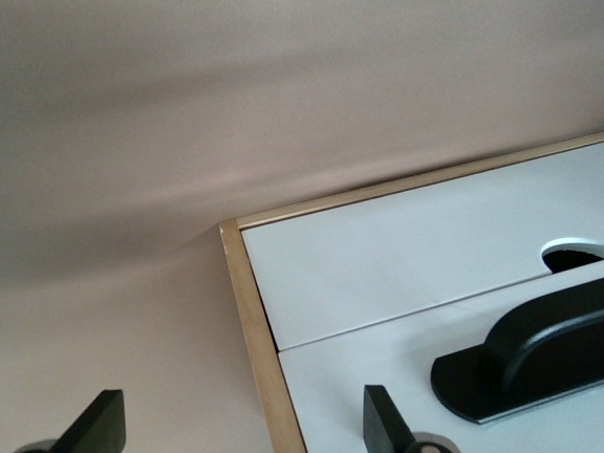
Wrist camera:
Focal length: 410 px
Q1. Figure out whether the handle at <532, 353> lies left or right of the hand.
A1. right

